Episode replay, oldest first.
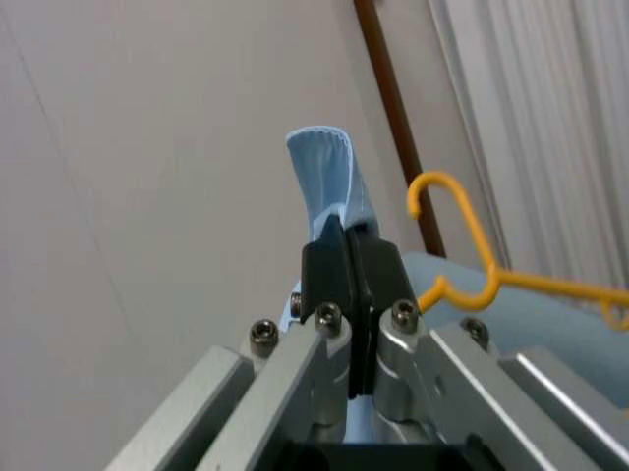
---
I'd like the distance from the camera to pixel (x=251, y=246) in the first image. 677 millimetres.
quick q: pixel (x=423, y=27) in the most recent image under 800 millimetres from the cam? No.
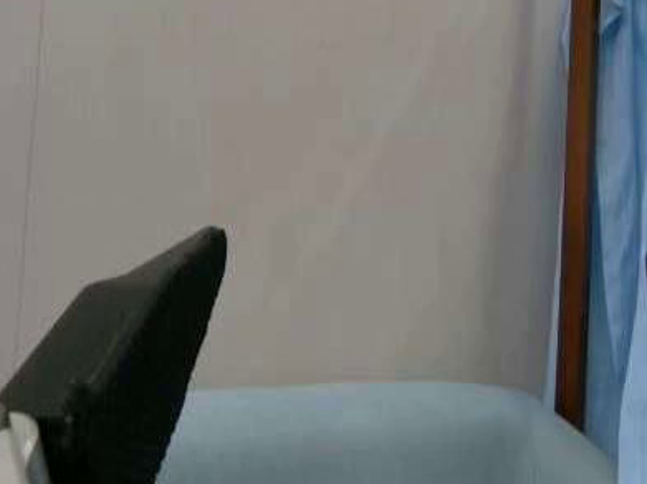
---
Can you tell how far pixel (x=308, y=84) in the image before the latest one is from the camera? 794 millimetres.
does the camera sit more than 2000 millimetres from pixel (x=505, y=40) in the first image No.
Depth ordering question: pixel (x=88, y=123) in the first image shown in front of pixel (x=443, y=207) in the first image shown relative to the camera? Yes.
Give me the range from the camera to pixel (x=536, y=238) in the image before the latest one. 1066 millimetres.
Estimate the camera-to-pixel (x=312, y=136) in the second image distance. 661 millimetres.
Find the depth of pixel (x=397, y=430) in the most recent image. 614 millimetres.
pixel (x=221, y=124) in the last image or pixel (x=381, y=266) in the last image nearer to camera Pixel (x=221, y=124) in the last image.
